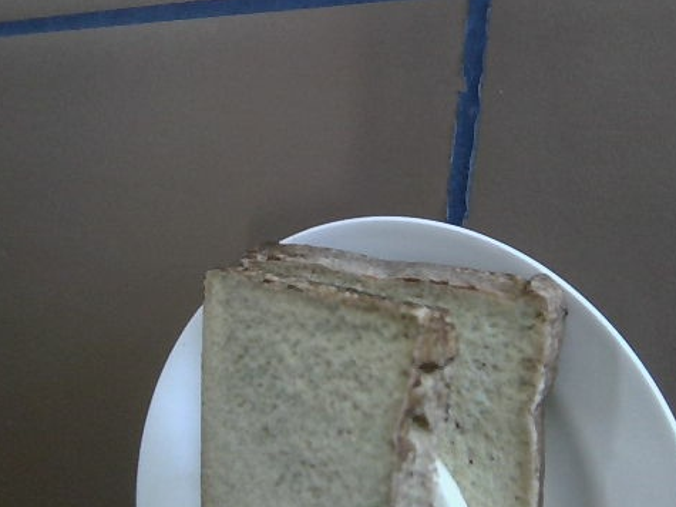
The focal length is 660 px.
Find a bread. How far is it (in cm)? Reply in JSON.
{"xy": [359, 301], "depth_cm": 18.5}
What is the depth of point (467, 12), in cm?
27.2
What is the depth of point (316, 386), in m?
0.19
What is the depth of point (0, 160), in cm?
38.8
